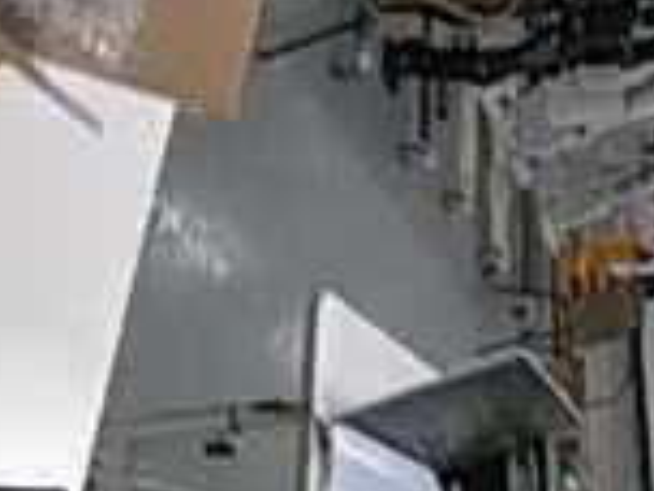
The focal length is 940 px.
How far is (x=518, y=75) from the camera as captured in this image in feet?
11.489

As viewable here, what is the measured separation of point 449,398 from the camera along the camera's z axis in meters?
1.145

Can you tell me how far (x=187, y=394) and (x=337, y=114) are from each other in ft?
4.169

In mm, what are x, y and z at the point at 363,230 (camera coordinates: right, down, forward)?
(139, -57, 3325)

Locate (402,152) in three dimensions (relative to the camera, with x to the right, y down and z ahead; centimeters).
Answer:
(30.5, -36.9, 371.2)

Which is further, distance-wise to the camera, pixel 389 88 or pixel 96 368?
pixel 389 88

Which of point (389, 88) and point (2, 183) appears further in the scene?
point (389, 88)

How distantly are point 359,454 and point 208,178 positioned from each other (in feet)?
4.788

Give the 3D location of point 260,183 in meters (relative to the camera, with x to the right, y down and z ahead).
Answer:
(-0.176, -0.182, 2.724)

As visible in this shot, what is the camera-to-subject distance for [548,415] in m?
1.265

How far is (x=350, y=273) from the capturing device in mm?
3198

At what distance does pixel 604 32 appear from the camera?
10.504ft

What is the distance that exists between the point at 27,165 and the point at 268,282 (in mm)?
2216

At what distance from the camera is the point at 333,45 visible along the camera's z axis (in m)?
3.215

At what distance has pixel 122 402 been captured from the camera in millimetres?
2094

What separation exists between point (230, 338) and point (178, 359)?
246mm

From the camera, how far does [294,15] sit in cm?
302.5

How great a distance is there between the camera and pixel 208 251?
247.9 centimetres

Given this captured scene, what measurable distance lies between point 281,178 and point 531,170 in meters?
2.946

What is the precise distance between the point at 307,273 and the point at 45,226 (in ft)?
7.867
